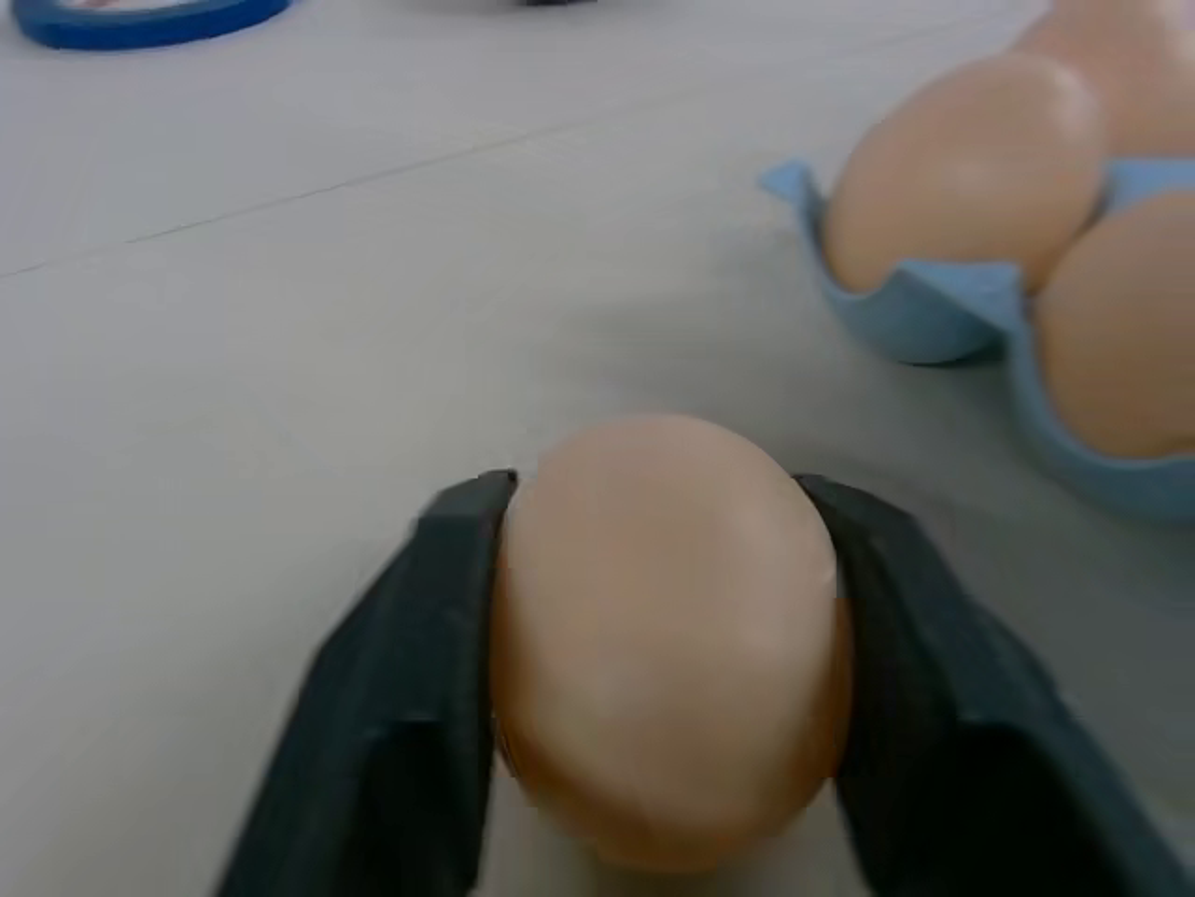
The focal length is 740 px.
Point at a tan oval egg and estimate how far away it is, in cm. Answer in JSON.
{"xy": [984, 169], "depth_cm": 12.0}
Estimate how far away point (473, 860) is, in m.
0.06
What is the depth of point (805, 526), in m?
0.08
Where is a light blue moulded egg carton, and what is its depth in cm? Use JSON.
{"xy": [964, 294], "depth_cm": 12.1}
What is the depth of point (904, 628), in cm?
6.5
